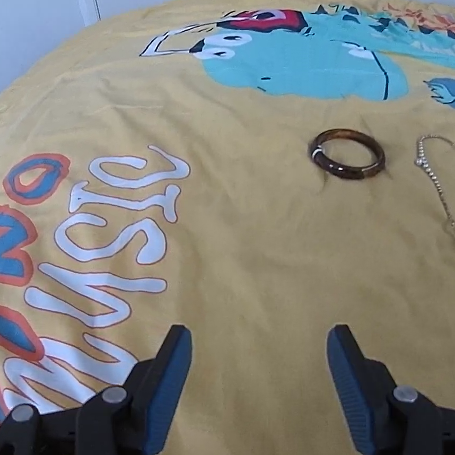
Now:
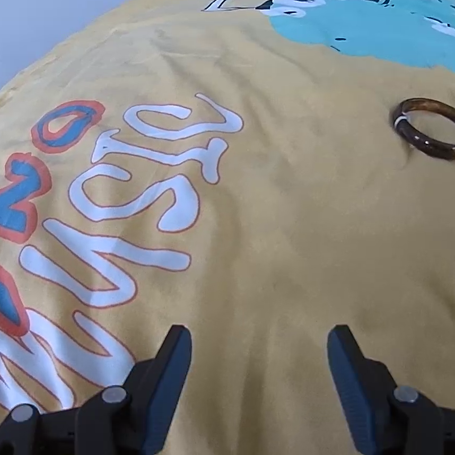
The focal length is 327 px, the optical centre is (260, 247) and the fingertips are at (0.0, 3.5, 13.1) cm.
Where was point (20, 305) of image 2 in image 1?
[34, 336]
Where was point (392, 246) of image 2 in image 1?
[314, 255]
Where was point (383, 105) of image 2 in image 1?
[302, 140]
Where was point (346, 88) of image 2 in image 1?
[270, 128]
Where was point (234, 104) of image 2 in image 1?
[181, 152]
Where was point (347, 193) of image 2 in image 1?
[276, 219]
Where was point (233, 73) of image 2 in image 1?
[176, 123]
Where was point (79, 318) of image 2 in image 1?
[88, 338]
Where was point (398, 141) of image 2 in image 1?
[315, 170]
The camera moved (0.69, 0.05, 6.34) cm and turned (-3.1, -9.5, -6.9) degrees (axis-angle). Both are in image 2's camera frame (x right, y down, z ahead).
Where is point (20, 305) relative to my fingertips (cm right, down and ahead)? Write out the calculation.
Same point in image 1: (34, 336)
Lens distortion: significant, but it mostly cancels in the depth
Without the rotation = (34, 336) rotated by (3.1, 9.5, 6.9) degrees = (101, 288)
Parallax in x = 101 - 20 = 81 px
Pixels from centre = 101 - 260 = -159 px
Depth = (focal length × move right - pixels from centre × move ahead) / parallax = (327 × 0.69 - (-159) × 6.34) / 81 = (225.63 - (-1008.06)) / 81 = 1233.69 / 81 = 15.2 cm
Right of the camera ≈ -14.1 cm
Down from the camera ≈ 3.4 cm
Offset = (right, down, depth) - fingertips = (-14.1, 3.4, 15.2) - (0.0, 3.5, 13.1) = (-14.1, -0.1, 2.1) cm
Would the fingertips close on that exact spot? no
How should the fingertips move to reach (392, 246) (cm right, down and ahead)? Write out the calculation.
Same point in image 1: (314, 255)
Lens distortion: too large to triangulate
Depth by eye ≈ 17.1 cm
Right of the camera ≈ 7.3 cm
Down from the camera ≈ 0.0 cm
Offset = (right, down, depth) - fingertips = (7.3, 0.0, 17.1) - (0.0, 3.5, 13.1) = (7.3, -3.5, 4.0) cm
Would the fingertips close on that exact spot? no
